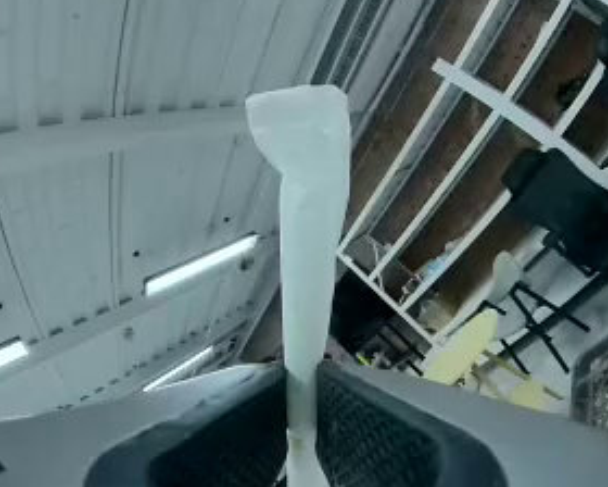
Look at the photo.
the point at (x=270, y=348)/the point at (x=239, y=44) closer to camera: point at (x=239, y=44)
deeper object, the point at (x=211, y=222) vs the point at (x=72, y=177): point at (x=211, y=222)
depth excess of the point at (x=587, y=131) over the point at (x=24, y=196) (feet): 1.5
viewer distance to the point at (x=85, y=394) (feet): 12.3
